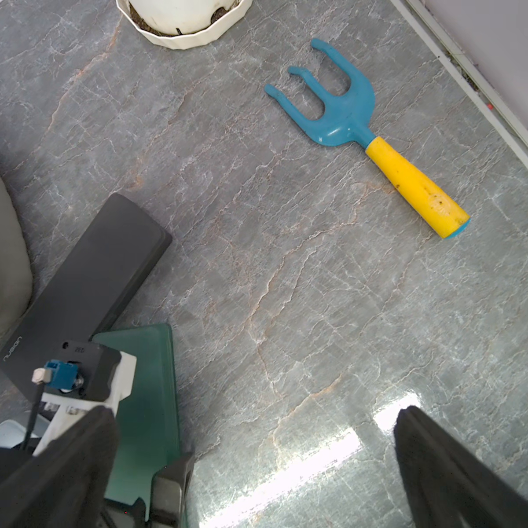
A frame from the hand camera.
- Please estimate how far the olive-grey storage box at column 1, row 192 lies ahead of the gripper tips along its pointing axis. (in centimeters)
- Approx. 24.2 cm
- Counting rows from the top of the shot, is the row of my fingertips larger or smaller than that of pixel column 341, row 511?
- Smaller
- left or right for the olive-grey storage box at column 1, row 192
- Left
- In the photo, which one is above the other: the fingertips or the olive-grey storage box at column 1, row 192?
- The olive-grey storage box at column 1, row 192
